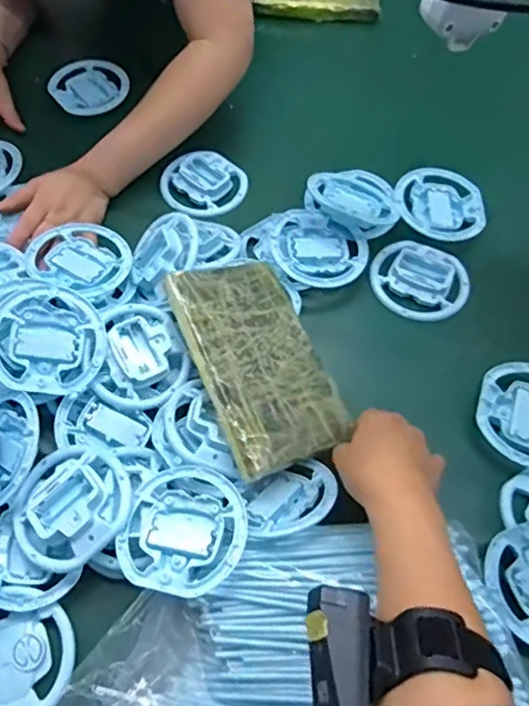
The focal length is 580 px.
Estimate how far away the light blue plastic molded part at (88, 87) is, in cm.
78.0
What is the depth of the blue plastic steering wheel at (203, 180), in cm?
70.9
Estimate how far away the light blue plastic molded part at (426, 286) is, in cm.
63.5
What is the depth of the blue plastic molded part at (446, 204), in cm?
67.4
